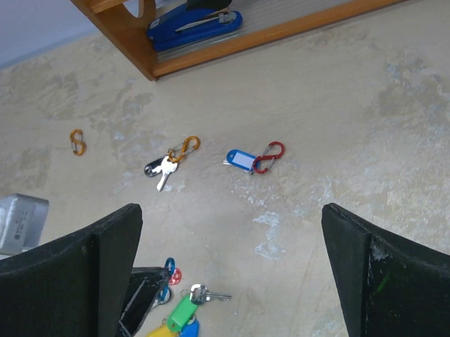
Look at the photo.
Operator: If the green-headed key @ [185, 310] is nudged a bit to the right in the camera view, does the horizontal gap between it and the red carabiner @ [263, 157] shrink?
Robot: Yes.
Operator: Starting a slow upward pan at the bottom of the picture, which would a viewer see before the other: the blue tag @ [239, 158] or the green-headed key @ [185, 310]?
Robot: The green-headed key.
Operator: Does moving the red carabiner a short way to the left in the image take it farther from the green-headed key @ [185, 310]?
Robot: No.
